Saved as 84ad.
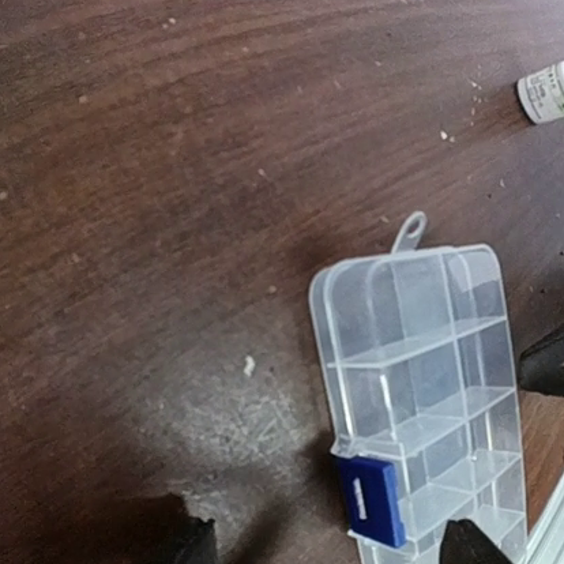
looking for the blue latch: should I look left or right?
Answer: right
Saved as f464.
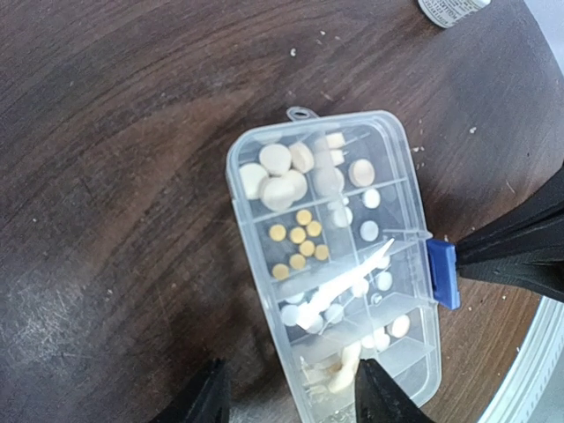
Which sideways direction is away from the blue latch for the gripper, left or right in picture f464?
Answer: left
